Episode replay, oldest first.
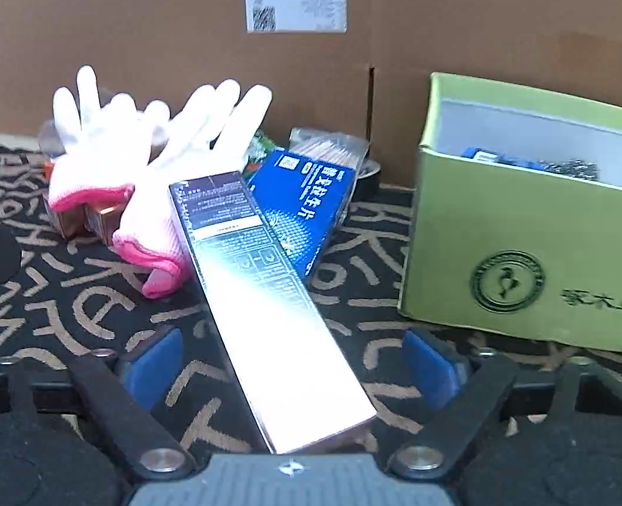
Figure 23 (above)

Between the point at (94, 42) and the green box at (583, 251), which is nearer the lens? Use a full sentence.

Of the green box at (583, 251) and the point at (94, 42), nearest the camera position is the green box at (583, 251).

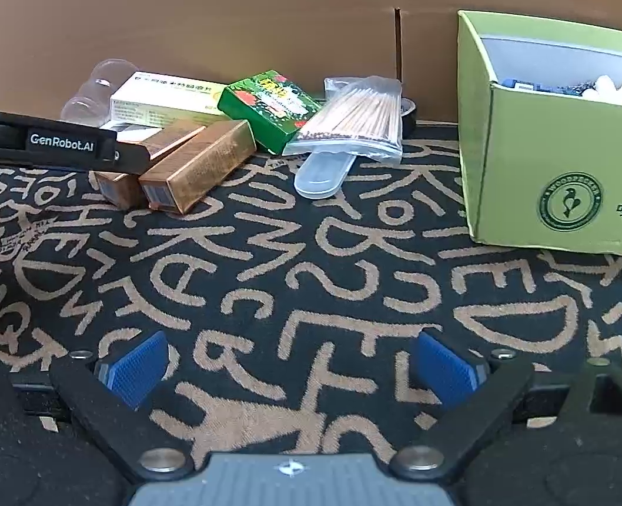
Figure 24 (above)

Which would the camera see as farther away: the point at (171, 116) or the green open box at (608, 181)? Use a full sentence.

Between the point at (171, 116) and the green open box at (608, 181), the more distant from the lens is the point at (171, 116).

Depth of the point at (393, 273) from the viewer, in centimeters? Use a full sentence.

The distance between the lens and the point at (393, 273) is 20.7 centimeters.

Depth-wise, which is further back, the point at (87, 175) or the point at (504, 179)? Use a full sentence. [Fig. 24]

Given the point at (87, 175) and the point at (504, 179), the farther one from the lens is the point at (87, 175).

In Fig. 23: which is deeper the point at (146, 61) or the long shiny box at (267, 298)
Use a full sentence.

Ranking the point at (146, 61) and the long shiny box at (267, 298) by depth, the farther comes out as the point at (146, 61).

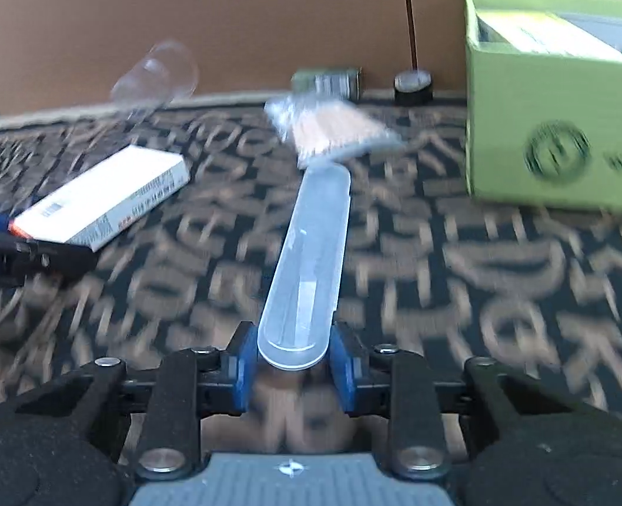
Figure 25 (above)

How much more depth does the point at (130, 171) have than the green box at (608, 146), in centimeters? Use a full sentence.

The depth gap between the green box at (608, 146) and the farther point at (130, 171) is 11.0 centimeters.

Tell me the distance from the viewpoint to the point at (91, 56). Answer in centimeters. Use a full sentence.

The z-distance from the camera to the point at (91, 56) is 45.9 centimeters.

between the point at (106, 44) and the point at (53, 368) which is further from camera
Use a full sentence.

Between the point at (53, 368) and the point at (106, 44), the one that lies farther from the camera is the point at (106, 44).

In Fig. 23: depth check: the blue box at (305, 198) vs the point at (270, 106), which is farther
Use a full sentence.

Between the blue box at (305, 198) and the point at (270, 106), the one lying at greater depth is the point at (270, 106).

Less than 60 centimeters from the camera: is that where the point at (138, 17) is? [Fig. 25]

yes

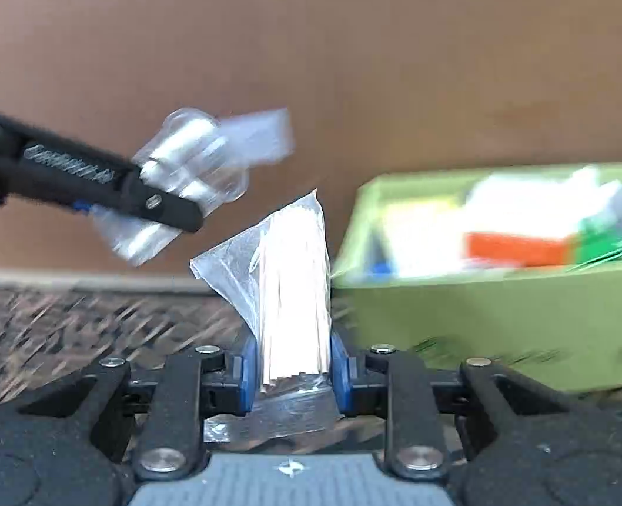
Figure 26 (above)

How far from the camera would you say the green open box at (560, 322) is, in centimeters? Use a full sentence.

The image puts the green open box at (560, 322) at a depth of 19.8 centimeters.

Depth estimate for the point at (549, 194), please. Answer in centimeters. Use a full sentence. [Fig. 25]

Along the camera's viewing axis, the point at (549, 194) is 21.6 centimeters out.

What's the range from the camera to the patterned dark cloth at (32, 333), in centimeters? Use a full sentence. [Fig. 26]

The distance from the camera to the patterned dark cloth at (32, 333) is 39.8 centimeters.

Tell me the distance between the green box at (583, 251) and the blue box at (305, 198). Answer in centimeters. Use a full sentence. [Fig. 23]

A string stretched from the green box at (583, 251) to the blue box at (305, 198) would measure 15.1 centimeters.

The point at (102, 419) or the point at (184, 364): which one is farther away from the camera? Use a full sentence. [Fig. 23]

From the camera's viewpoint, the farther of the point at (102, 419) and the point at (184, 364) is the point at (184, 364).

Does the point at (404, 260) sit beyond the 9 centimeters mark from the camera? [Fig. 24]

yes

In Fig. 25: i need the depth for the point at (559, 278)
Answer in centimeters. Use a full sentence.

The range from the camera to the point at (559, 278) is 19.8 centimeters.

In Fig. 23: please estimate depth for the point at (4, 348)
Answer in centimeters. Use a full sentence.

In camera coordinates, the point at (4, 348) has a depth of 17.4 centimeters.

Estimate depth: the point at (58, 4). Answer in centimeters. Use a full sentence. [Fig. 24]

The distance between the camera and the point at (58, 4) comes out to 33.0 centimeters.

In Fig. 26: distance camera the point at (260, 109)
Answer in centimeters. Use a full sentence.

The distance from the camera to the point at (260, 109) is 36.6 centimeters.

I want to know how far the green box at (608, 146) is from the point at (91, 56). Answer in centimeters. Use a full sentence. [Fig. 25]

The actual distance between the green box at (608, 146) and the point at (91, 56) is close to 54.6 centimeters.

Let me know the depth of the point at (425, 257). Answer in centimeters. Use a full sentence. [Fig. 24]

Relative to the camera, the point at (425, 257) sits at a depth of 21.3 centimeters.

